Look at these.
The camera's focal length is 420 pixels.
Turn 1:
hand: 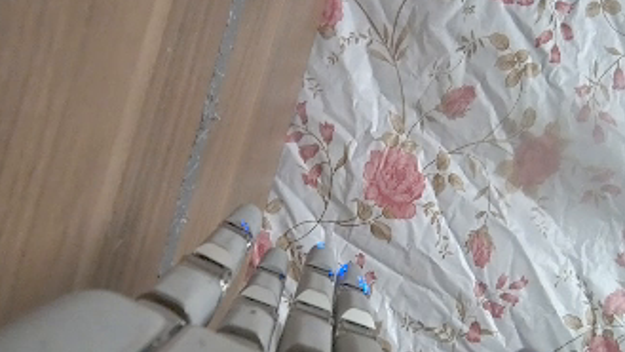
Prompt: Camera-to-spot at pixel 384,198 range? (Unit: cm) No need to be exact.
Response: Close to 52cm.

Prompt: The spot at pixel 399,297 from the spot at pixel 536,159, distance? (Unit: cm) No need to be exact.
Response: About 23cm, straight-line.

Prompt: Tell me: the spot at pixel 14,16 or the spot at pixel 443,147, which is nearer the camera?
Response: Going with the spot at pixel 14,16.

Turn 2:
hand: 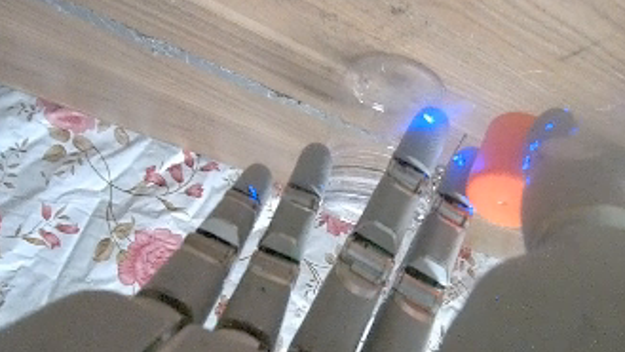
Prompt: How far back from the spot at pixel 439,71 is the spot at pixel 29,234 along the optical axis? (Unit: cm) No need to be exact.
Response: That's about 24cm.

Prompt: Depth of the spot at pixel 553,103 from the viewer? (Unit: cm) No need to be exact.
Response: Depth: 28cm.

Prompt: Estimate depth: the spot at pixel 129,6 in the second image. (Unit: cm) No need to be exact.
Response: Its depth is about 31cm.

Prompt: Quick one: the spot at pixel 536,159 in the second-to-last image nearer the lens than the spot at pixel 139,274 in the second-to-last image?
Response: No.

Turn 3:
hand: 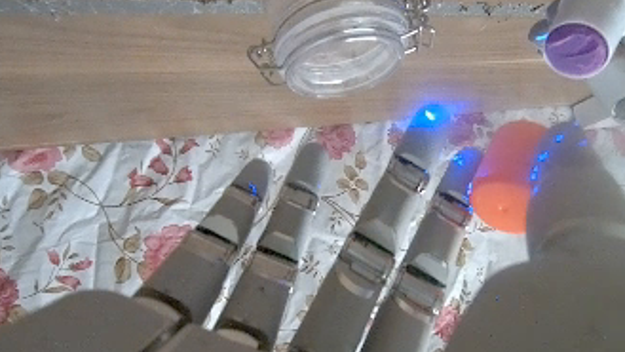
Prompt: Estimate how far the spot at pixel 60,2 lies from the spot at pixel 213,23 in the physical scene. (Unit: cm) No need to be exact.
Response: My estimate is 10cm.

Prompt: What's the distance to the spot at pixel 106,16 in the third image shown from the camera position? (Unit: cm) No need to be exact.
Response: Roughly 33cm.

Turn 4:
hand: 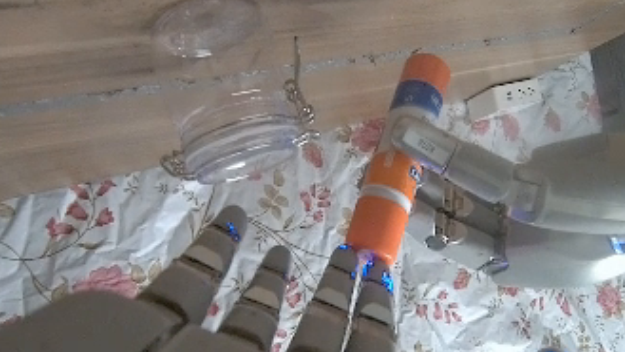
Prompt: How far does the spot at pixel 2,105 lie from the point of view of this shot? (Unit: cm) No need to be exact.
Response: Maybe 32cm.

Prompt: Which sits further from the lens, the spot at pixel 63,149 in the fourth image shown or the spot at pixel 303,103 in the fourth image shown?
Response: the spot at pixel 63,149 in the fourth image shown

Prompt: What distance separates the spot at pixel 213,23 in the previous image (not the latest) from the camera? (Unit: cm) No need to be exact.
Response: Approximately 36cm.

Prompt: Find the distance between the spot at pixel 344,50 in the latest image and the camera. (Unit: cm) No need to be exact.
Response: Close to 42cm.

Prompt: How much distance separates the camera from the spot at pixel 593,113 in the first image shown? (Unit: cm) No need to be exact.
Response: Depth: 50cm.

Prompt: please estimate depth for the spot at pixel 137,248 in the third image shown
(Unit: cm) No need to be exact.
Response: Looks like 53cm.

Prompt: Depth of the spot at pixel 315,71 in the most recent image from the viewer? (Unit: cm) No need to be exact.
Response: I'd estimate 44cm.

